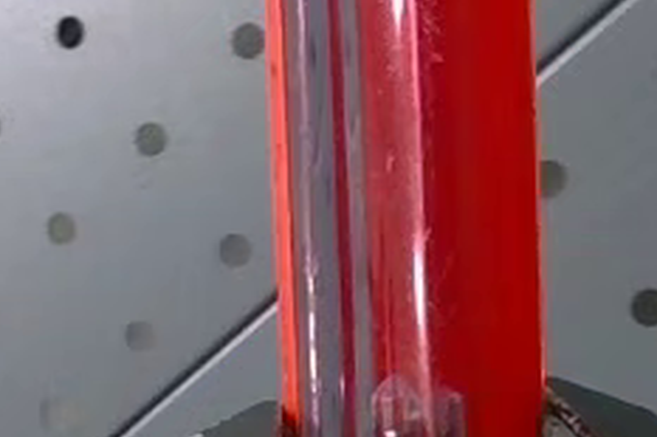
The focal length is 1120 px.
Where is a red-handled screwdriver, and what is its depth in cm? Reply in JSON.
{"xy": [404, 266], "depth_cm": 8.8}
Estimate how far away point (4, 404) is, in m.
0.224
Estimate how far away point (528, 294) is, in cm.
9.1
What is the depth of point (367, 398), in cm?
8.9
